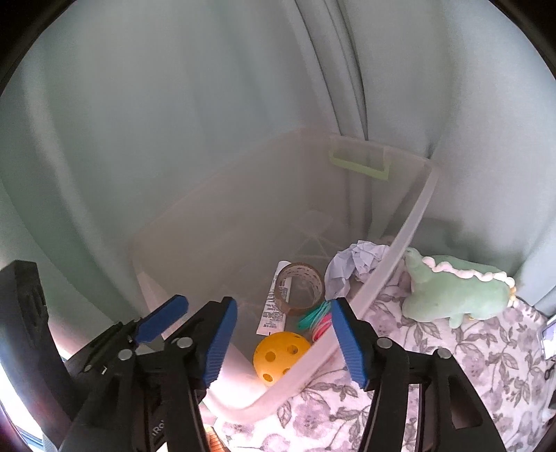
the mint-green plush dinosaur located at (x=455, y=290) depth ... 9.7 in
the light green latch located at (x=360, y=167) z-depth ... 15.5 in
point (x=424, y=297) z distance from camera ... 11.2 in
